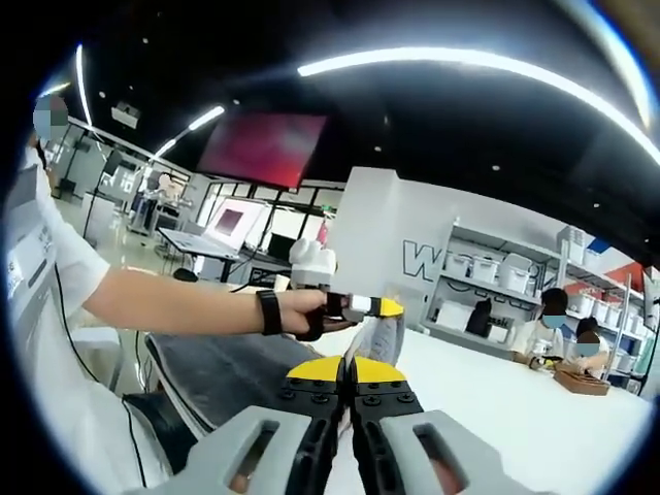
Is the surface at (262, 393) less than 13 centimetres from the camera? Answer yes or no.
No
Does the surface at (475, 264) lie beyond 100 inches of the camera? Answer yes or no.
No
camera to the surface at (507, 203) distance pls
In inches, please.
94.9 inches
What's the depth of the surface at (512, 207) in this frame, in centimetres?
237.3 centimetres
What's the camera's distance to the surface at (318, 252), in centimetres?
33.3 centimetres
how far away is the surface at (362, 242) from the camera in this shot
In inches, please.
120.7 inches
